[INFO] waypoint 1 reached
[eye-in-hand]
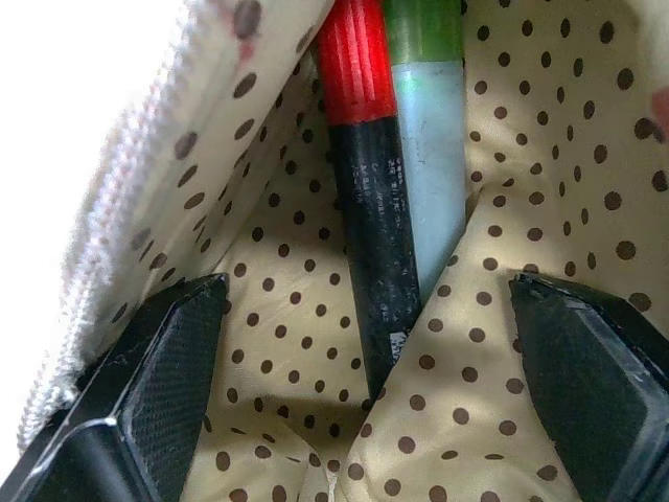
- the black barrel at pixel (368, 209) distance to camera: 3.8 inches
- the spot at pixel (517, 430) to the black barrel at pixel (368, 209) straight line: 2.3 inches
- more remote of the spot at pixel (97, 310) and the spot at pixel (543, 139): the spot at pixel (543, 139)
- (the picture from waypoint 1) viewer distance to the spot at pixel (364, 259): 3.9 inches
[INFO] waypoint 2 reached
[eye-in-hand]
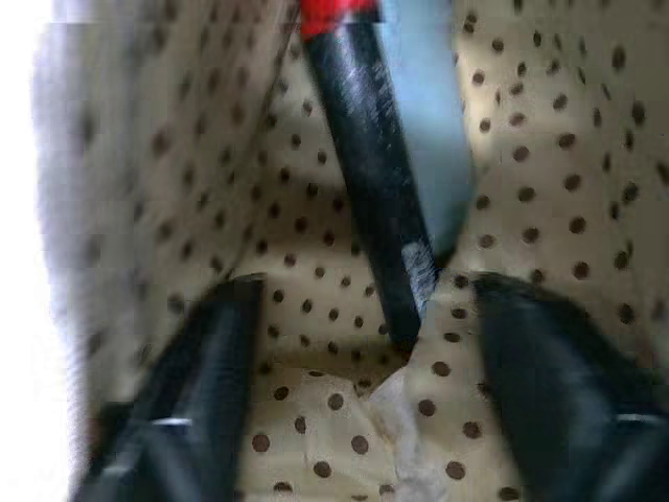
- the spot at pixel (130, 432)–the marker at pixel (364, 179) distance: 3.0 inches
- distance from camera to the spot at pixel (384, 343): 5.1 inches
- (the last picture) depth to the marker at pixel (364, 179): 4.3 inches
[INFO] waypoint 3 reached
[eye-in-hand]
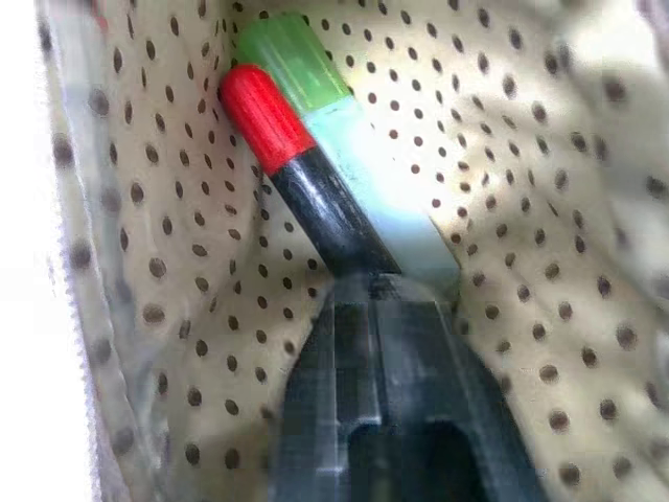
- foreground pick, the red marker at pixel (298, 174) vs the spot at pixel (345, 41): the red marker at pixel (298, 174)
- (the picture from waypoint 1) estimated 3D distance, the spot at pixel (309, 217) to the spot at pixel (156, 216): 2.2 inches
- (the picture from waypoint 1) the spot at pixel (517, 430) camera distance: 3.6 inches
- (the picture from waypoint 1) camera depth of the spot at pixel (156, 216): 2.5 inches
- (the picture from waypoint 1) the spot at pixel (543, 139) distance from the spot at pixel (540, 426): 2.7 inches
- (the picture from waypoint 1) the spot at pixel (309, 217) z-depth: 4.6 inches
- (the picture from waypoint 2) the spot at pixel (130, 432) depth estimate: 2.4 inches
